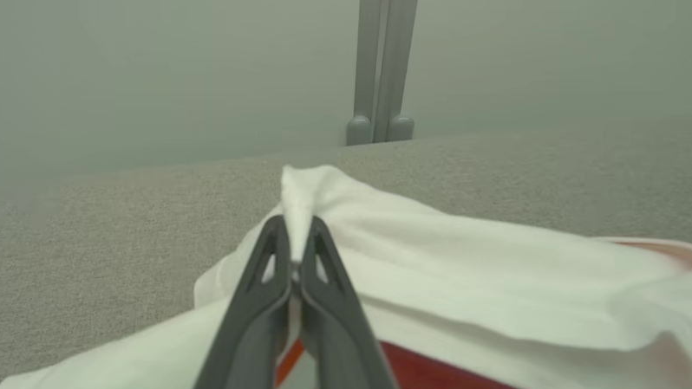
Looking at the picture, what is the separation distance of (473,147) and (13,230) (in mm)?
386

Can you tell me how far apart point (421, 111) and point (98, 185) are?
0.53 m

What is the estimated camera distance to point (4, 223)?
291 millimetres

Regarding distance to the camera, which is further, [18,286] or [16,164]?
[16,164]

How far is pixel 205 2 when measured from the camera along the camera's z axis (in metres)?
0.55

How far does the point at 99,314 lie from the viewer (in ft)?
0.74

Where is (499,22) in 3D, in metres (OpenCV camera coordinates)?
(0.220, -0.250, 0.656)

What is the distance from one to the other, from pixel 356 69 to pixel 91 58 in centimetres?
38.5

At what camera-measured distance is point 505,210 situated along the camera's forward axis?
317 mm

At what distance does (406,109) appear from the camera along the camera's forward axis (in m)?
0.72

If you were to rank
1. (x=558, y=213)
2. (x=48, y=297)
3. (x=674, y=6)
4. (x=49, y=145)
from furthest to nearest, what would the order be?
1. (x=674, y=6)
2. (x=49, y=145)
3. (x=558, y=213)
4. (x=48, y=297)

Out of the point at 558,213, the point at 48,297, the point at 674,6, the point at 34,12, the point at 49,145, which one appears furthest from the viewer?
the point at 674,6

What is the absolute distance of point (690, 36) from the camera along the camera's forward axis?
0.75 m

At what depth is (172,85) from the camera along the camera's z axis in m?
0.60

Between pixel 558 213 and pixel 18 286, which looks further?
pixel 558 213

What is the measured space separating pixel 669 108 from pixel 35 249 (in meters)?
1.00

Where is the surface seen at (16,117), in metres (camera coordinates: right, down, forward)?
(-0.488, -0.117, 0.562)

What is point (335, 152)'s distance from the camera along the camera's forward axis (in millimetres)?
393

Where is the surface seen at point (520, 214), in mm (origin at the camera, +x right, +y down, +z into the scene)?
(121, 14, 315)

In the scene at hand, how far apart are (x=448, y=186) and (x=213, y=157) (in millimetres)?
459

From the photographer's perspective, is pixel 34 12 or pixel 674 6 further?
pixel 674 6

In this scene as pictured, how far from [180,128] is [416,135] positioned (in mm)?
394

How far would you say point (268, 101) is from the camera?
25.73 inches
